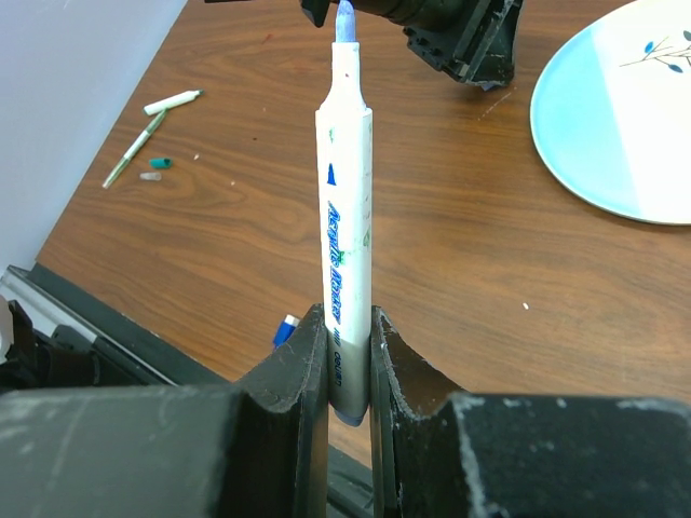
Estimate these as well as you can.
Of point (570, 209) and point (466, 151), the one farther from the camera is point (466, 151).
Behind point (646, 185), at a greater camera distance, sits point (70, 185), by 354 millimetres.
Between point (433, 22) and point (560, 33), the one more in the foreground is point (433, 22).
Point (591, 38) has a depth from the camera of 363 millimetres.
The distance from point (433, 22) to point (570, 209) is 176 millimetres.
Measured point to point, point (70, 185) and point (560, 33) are 698 millimetres apart.
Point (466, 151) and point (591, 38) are 140 millimetres apart.
